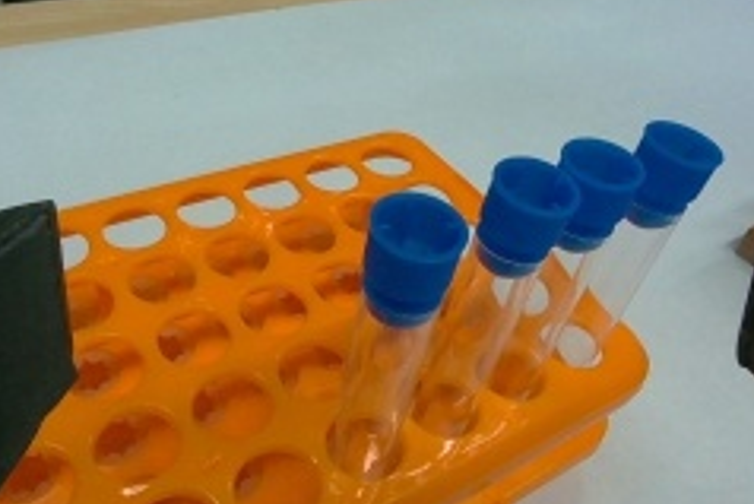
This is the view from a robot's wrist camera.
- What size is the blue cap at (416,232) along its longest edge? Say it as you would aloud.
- Two centimetres.
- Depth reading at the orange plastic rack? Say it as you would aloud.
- Fourteen centimetres.
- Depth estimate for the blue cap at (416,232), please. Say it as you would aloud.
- Eleven centimetres.
